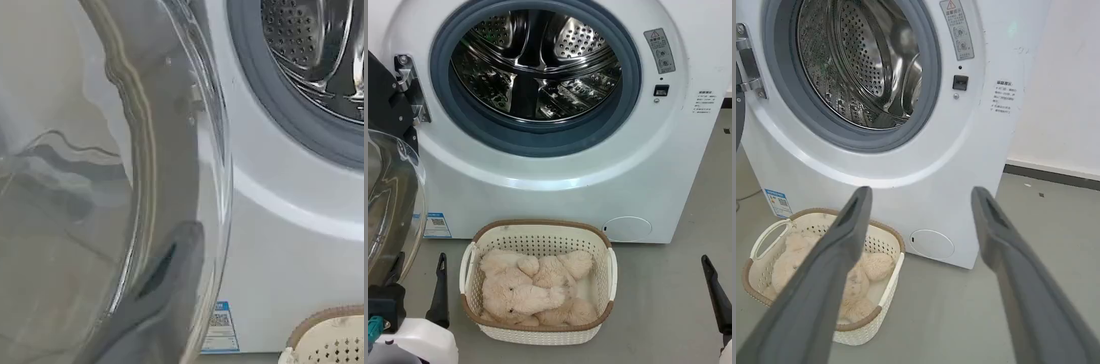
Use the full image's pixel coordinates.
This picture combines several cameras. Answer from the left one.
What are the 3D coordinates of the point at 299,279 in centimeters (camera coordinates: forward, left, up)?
(54.6, -13.9, -11.9)

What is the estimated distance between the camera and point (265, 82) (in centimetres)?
44.0

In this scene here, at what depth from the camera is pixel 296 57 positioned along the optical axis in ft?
2.561

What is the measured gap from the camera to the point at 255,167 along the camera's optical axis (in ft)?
1.621

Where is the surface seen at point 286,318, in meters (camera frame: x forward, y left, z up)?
(0.589, -0.132, -0.179)

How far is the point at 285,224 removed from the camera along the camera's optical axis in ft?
1.655

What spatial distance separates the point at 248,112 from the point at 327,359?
308mm

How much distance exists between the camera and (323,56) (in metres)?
0.777

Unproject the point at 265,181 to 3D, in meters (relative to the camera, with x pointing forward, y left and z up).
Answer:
(0.499, -0.089, 0.000)

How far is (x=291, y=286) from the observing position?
0.555 m

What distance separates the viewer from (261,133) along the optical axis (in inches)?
18.51

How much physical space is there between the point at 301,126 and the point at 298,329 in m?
0.234

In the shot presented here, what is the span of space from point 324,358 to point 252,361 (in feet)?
0.555

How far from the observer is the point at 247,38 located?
0.419 metres

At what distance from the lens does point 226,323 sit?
61.8cm
